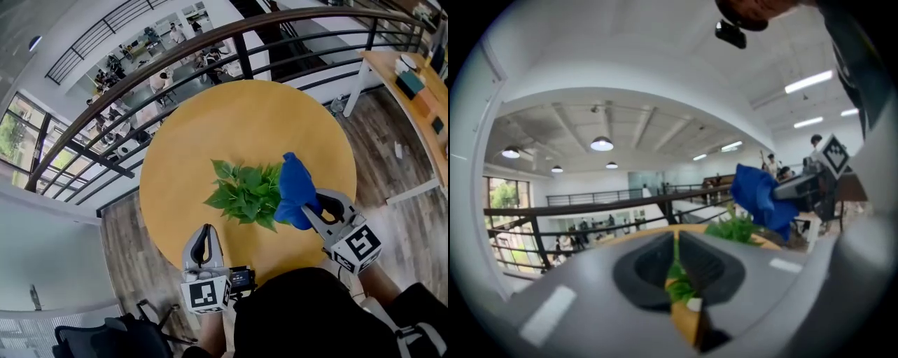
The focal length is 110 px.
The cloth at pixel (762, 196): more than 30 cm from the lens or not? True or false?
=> false
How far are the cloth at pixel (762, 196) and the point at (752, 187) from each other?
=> 3.1 cm
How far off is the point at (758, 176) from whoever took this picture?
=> 18.3 cm
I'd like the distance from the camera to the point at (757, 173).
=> 18.8 cm
